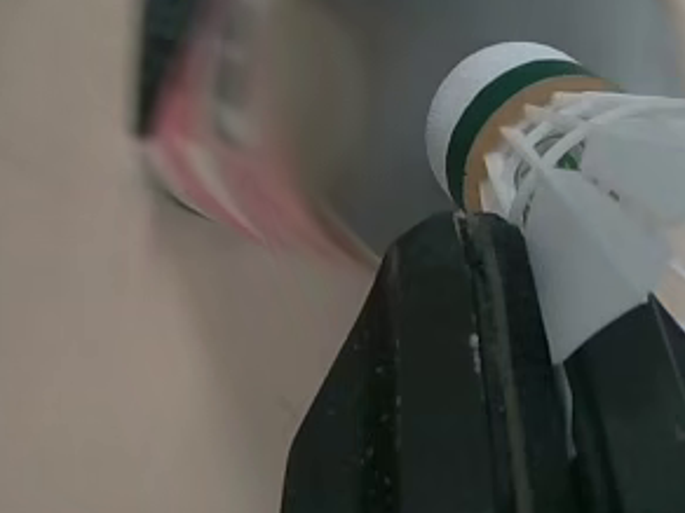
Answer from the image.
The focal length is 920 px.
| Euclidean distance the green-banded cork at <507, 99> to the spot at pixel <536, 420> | 0.046 meters |
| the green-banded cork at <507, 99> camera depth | 0.098 meters |
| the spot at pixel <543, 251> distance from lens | 0.075 meters |
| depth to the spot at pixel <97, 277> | 0.231 meters |
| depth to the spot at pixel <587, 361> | 0.065 meters |
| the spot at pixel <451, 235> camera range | 0.076 meters |
